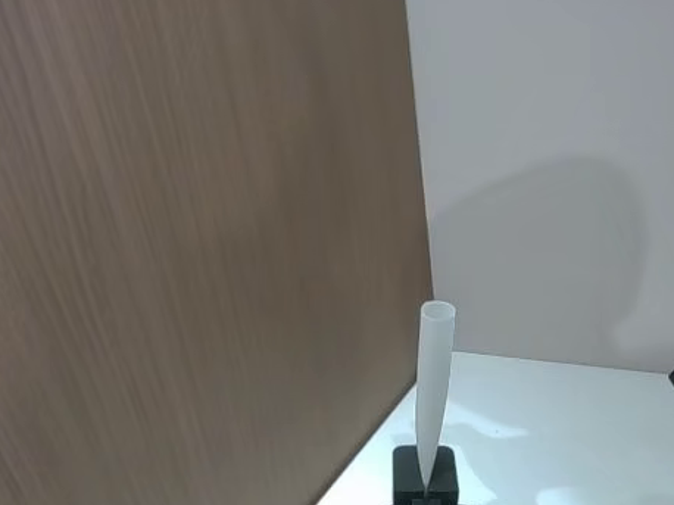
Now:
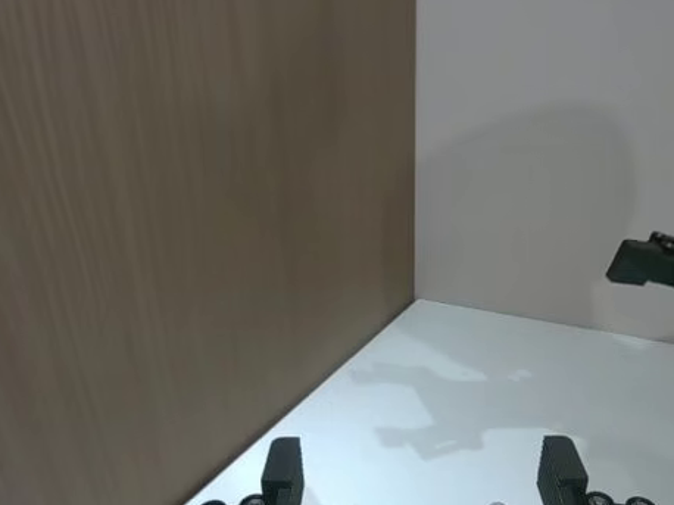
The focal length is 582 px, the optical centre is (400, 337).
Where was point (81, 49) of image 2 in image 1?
[111, 217]
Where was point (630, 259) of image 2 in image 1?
moved
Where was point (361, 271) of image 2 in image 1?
[384, 339]
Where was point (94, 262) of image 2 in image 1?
[139, 400]
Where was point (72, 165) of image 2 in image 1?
[112, 320]
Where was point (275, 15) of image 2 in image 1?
[281, 131]
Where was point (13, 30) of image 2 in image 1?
[54, 219]
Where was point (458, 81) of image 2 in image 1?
[460, 147]
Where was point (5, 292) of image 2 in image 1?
[64, 448]
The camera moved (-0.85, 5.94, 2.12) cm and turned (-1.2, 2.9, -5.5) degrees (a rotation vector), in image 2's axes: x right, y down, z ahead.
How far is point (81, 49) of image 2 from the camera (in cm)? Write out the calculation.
Same point in image 1: (111, 217)
Lens distortion: small
Without the rotation = (111, 217) rotated by (1.2, -2.9, 5.5) degrees = (86, 171)
Shift in y = 171 − 49 = 122 px
Pixels from centre = 171 − 337 = -166 px
Depth = (focal length × move down − pixels from centre × move ahead) / shift = (582 × 5.94 − (-166) × 2.12) / 122 = (3457.08 − (-351.92)) / 122 = 3809 / 122 = 31.2 cm
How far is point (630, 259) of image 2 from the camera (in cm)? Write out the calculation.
Same point in image 1: it moved, so can't triangulate
Depth by eye ≈ 24.7 cm
